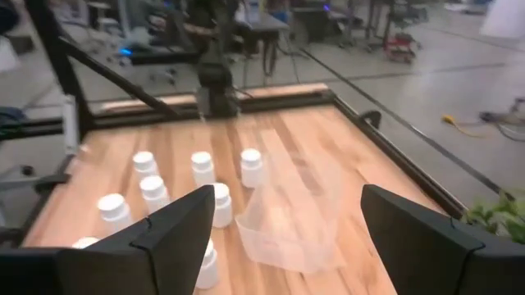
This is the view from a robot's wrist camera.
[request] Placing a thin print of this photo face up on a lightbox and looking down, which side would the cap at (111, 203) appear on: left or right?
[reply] left
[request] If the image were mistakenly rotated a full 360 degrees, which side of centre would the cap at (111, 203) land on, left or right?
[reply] left
